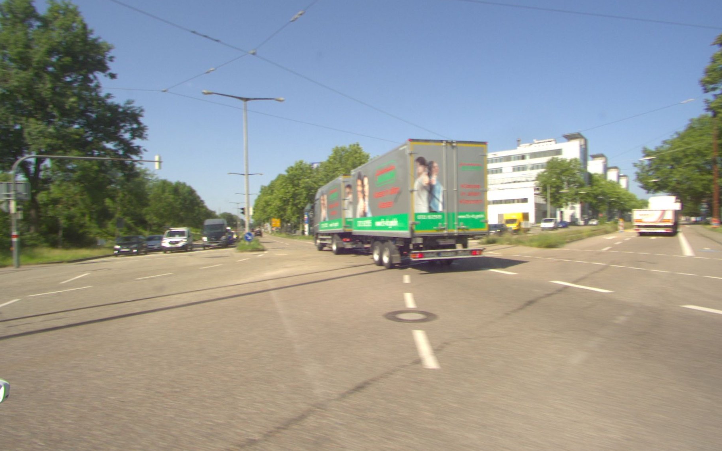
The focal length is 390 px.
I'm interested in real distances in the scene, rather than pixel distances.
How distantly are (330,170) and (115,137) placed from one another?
37162 mm

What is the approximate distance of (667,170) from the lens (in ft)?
256

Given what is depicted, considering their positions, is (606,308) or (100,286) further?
(100,286)

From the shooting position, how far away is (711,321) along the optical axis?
19.0 ft

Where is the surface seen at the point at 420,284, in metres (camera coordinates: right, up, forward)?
(1.45, -1.40, 9.53)

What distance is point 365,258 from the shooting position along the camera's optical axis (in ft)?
57.4

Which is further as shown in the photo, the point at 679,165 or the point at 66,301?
the point at 679,165

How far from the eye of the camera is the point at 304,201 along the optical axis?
209ft

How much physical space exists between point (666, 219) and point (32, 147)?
51852mm

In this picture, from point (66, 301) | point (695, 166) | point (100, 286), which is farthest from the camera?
point (695, 166)

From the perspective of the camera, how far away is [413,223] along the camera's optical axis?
10678 millimetres

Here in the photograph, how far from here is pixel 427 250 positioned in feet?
45.7

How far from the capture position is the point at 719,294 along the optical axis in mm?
7890

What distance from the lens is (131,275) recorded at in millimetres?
12917

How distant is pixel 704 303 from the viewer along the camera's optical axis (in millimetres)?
7085

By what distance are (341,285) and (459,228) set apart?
378cm

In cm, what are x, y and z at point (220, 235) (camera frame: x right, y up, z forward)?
(-1200, -81, 3300)

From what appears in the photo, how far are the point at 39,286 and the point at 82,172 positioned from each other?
3086cm

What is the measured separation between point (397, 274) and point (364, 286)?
7.80 feet

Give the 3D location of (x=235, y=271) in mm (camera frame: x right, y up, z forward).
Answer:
(-4335, -1518, 13379)

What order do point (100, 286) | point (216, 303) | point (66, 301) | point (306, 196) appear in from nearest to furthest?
point (216, 303) < point (66, 301) < point (100, 286) < point (306, 196)

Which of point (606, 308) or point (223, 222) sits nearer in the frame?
point (606, 308)

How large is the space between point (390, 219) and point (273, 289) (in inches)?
183
